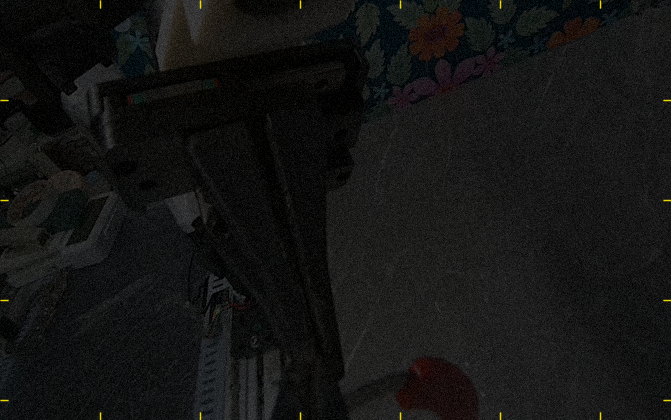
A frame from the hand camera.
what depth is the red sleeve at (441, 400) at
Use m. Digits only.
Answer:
0.159
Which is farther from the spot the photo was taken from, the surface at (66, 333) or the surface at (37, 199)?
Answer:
surface at (37, 199)
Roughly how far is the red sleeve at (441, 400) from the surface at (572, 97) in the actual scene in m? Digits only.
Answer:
0.589
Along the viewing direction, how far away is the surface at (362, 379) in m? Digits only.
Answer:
0.450
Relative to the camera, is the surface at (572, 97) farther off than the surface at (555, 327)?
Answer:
yes
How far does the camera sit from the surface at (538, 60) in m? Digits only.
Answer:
0.685
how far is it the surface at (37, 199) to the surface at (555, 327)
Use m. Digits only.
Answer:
0.844
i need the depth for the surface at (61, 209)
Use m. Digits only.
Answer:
0.716
